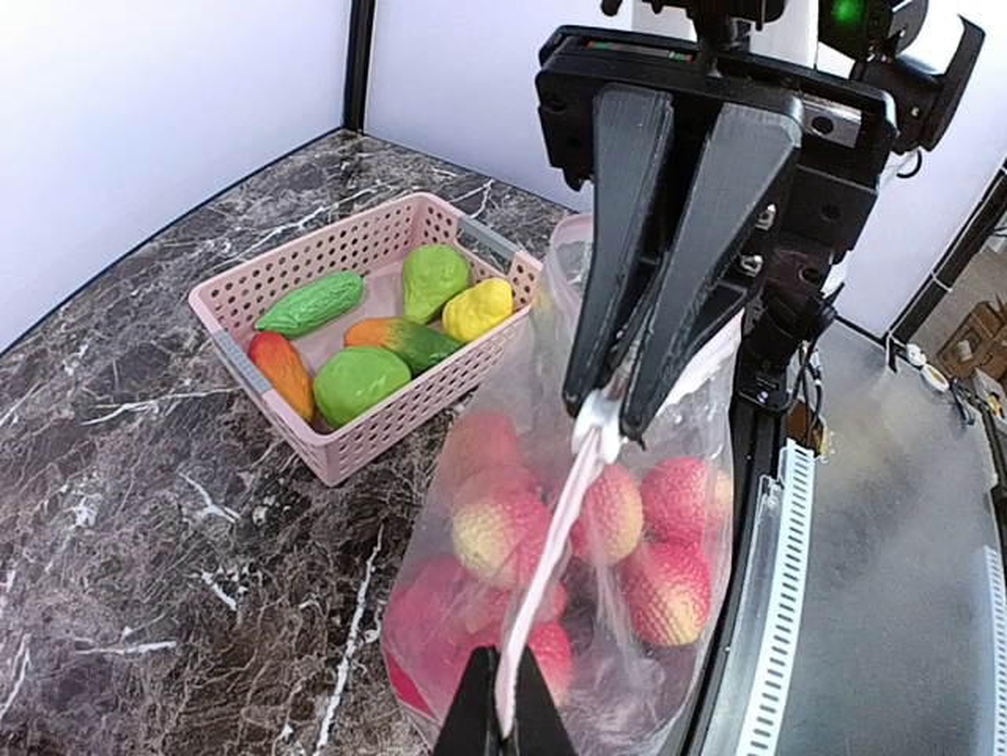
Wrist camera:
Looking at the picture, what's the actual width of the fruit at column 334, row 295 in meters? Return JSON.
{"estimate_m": 0.040}
